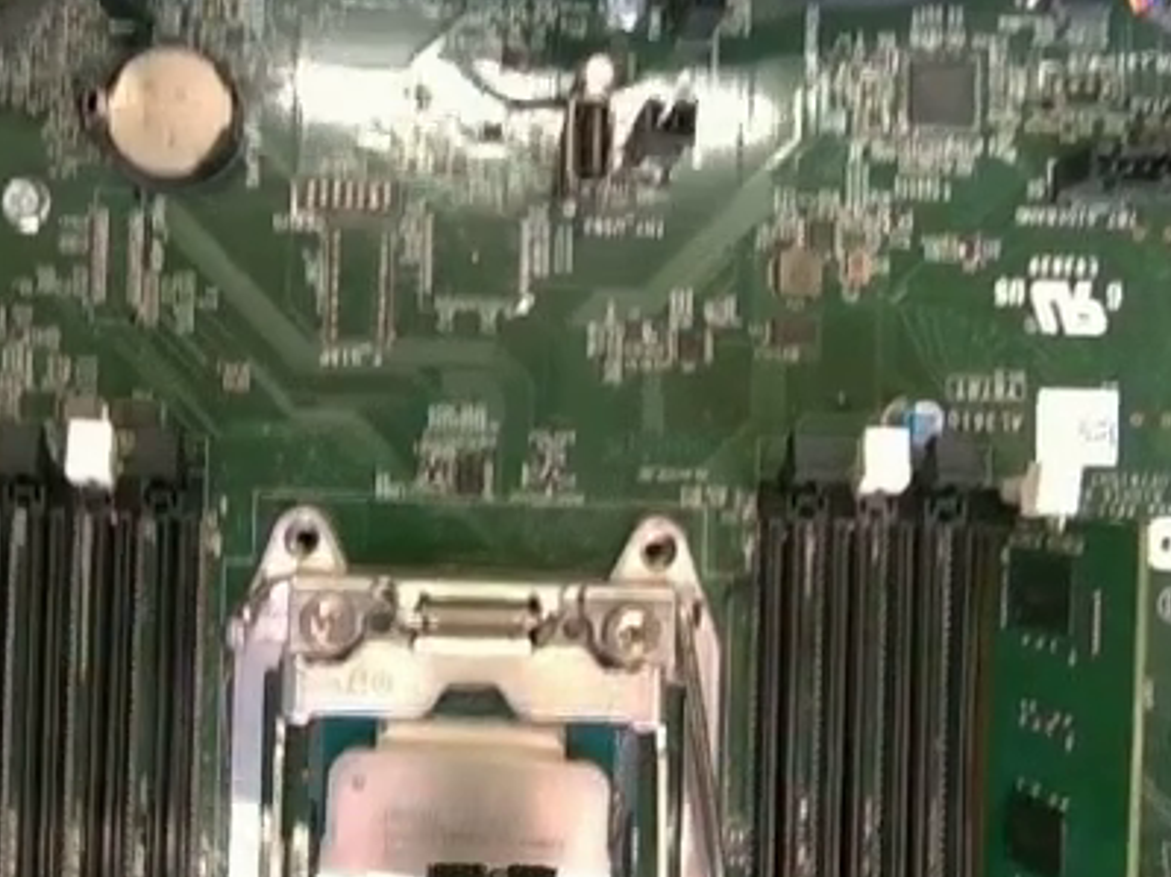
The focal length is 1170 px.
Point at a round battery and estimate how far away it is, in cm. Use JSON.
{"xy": [165, 107], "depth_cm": 18.0}
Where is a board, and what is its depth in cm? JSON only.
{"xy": [468, 247], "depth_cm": 18.5}
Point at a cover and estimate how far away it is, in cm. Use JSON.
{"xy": [468, 816], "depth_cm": 17.4}
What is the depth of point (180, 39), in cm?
18.6
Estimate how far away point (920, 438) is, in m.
0.174
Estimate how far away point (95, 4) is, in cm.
18.6
